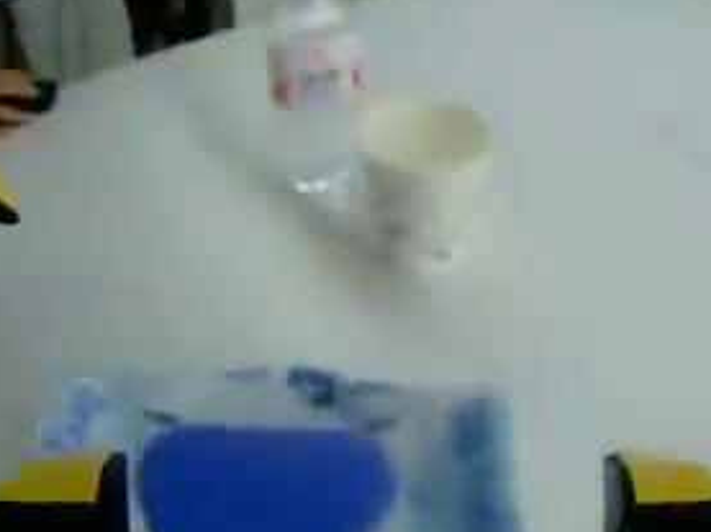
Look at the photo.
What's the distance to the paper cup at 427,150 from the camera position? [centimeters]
28.3 cm
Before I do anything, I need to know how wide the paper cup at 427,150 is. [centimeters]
5.8 cm
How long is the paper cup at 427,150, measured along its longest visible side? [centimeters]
9.1 cm
